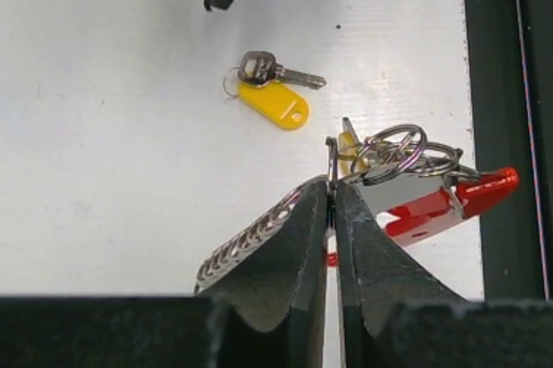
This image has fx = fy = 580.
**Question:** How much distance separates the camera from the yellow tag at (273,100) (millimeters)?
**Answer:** 342 millimetres.

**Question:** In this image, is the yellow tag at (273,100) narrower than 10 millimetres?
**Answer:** No.

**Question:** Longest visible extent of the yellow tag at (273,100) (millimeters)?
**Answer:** 37 millimetres.

